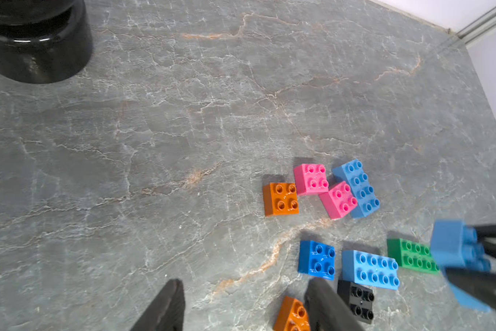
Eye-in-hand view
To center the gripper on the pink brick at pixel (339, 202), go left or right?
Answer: right
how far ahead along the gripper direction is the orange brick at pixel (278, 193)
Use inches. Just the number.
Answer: 6.0
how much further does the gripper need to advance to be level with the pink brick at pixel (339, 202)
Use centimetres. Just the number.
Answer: 17.3
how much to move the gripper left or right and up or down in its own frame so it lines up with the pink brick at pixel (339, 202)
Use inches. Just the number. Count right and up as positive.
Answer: [4.6, -3.7]
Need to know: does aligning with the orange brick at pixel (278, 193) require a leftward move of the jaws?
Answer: No
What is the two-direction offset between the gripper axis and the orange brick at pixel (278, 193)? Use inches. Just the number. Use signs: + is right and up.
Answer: [1.6, -2.6]
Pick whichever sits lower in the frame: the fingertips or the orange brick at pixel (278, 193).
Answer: The fingertips
